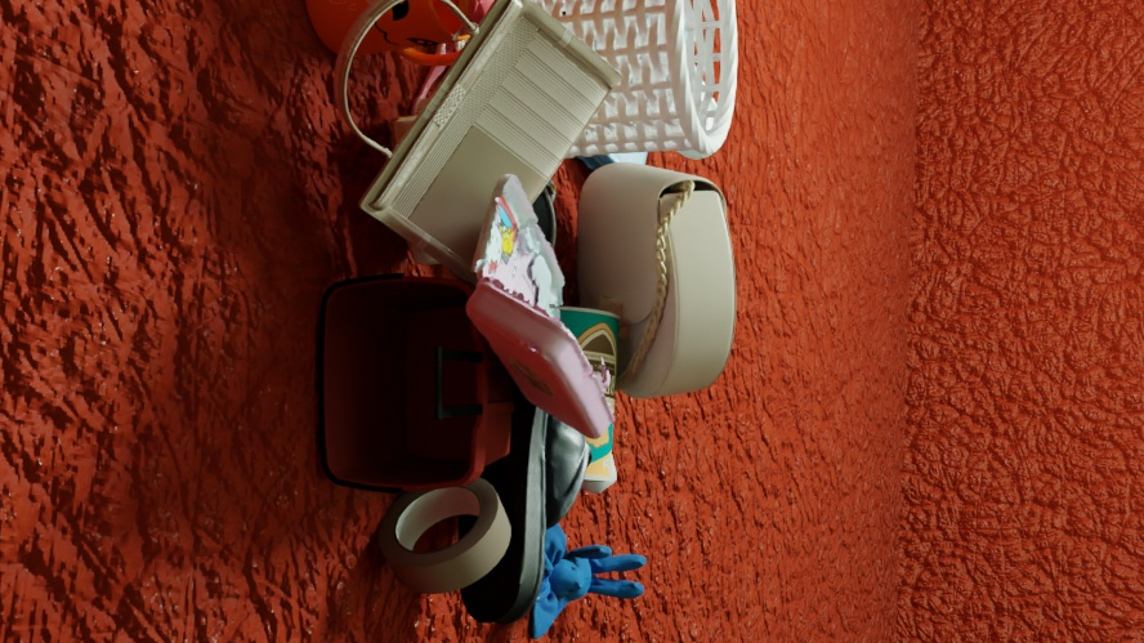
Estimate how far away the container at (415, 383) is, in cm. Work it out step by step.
Edges: (408, 275), (408, 491)
Physical size across the view: about 14.6 cm
Size in the image = 491 - 275 = 216 px
Focal length: about 1180 px
Depth = focal length * physical size / size in the image = 1180 * 14.6 / 216 = 79.8 cm
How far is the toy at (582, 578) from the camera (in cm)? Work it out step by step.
Edges: (537, 591), (643, 591)
Physical size across the view: about 9.9 cm
Size in the image = 643 - 537 = 106 px
Depth = focal length * physical size / size in the image = 1180 * 9.9 / 106 = 110.2 cm
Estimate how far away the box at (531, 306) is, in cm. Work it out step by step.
Edges: (496, 185), (601, 436)
Physical size across the view: about 18.6 cm
Size in the image = sqrt((601 - 496)^2 + (436 - 185)^2) = 272 px
Depth = focal length * physical size / size in the image = 1180 * 18.6 / 272 = 80.7 cm
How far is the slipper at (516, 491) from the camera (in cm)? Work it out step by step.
Edges: (552, 420), (477, 621)
Physical size across the view: about 17.2 cm
Size in the image = sqrt((552 - 477)^2 + (621 - 420)^2) = 215 px
Depth = focal length * physical size / size in the image = 1180 * 17.2 / 215 = 94.4 cm
